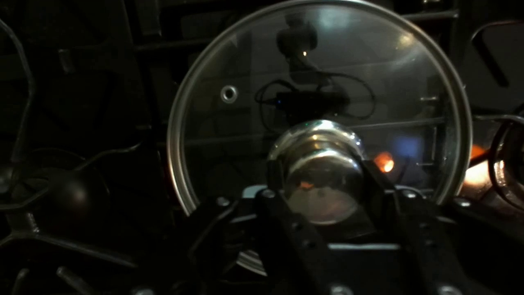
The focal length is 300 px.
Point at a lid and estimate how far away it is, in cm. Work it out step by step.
Location: (330, 60)
Edge pixels: (172, 110), (465, 98)
Span in pixels = √((465 - 172)² + (110 - 98)²) = 293 px
Physical span ≈ 18.3 cm
Distance from the camera = focal length · physical span / span in pixels = 300 · 18.3 / 293 = 18.7 cm
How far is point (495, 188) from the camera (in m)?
0.27
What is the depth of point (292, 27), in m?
0.18
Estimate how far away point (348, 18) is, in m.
0.18
